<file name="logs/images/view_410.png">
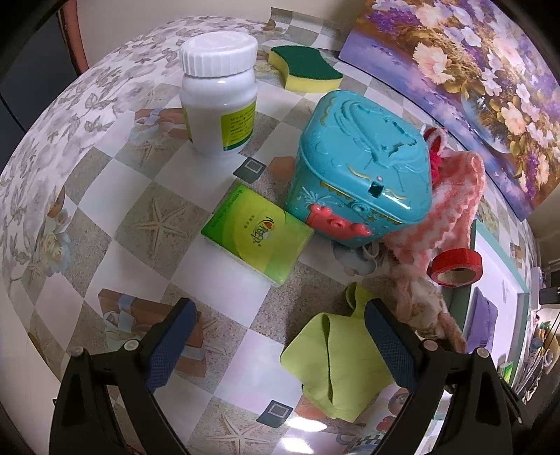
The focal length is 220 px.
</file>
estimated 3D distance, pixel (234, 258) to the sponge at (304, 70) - 23.7 cm.
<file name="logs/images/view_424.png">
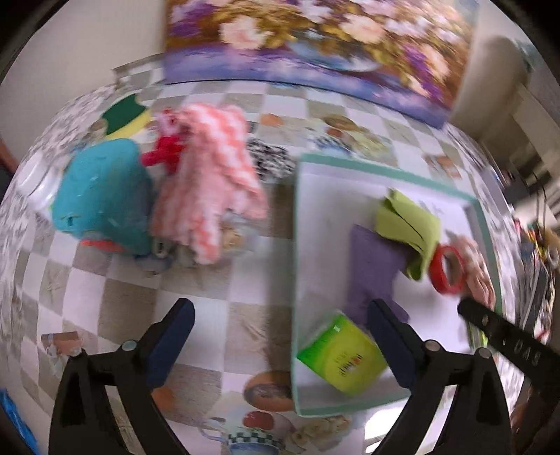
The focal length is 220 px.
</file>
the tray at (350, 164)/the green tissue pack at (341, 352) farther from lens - The tray.
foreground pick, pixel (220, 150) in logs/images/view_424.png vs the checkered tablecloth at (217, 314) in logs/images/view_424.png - Pixel (220, 150) in logs/images/view_424.png.
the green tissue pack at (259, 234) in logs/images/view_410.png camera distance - 13.8 cm.
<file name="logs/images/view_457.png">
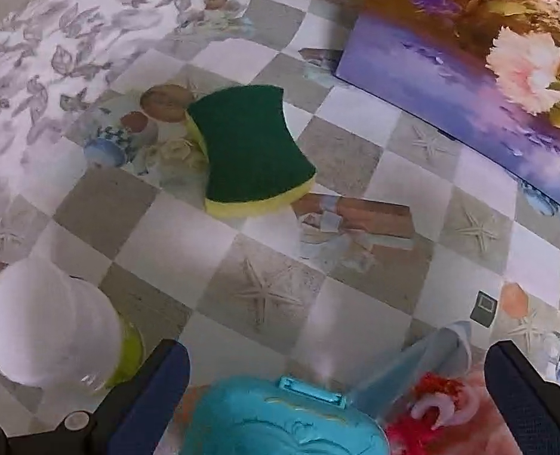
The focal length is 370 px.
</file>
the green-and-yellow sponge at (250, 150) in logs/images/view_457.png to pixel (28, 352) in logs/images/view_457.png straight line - 18.4 cm.
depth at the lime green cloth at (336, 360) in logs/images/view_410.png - 12.3 cm.
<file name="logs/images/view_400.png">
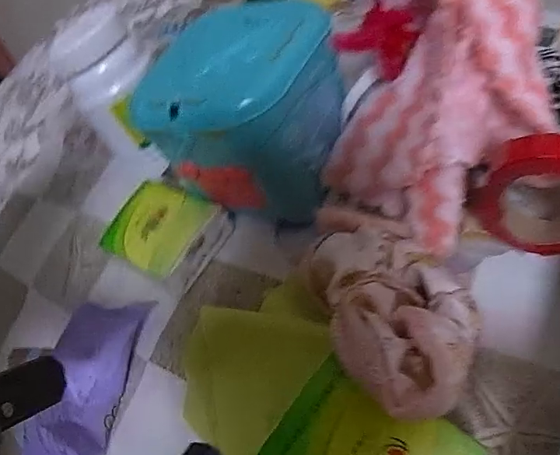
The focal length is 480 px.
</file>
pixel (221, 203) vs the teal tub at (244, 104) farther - Pixel (221, 203).
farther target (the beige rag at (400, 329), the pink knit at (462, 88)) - The pink knit.
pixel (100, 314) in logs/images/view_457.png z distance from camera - 14.7 cm.
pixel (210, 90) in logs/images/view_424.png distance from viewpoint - 28.7 cm.
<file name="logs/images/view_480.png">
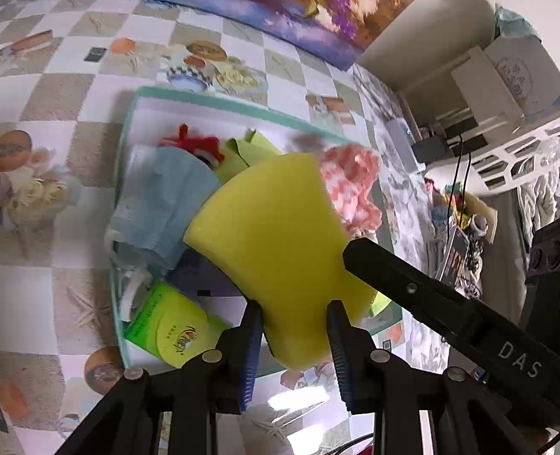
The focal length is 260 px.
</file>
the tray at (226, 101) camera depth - 21.7 cm.
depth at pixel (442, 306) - 8.3 cm.
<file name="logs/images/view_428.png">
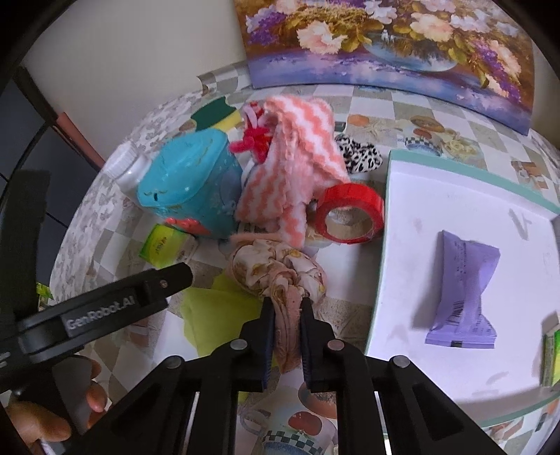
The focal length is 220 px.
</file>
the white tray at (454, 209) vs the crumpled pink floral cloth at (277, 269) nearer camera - The crumpled pink floral cloth.
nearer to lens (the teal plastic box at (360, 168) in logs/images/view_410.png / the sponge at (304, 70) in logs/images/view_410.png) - The teal plastic box.
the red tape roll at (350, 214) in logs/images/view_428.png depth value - 18.5 cm.
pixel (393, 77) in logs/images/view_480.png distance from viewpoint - 55.3 cm.
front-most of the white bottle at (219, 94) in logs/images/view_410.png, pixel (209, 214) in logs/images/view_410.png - The white bottle at (219, 94) in logs/images/view_410.png.
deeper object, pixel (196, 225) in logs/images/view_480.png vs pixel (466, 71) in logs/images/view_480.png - Pixel (466, 71) in logs/images/view_480.png.
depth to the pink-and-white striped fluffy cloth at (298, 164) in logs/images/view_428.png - 15.5 cm.
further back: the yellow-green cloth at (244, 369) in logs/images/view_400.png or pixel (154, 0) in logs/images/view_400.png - Pixel (154, 0) in logs/images/view_400.png.
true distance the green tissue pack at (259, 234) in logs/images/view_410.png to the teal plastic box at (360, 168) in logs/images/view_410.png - 7.5 cm.
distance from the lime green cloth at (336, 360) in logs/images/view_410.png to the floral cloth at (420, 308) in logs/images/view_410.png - 6.7 cm.
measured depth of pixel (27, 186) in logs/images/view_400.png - 37.8 cm.
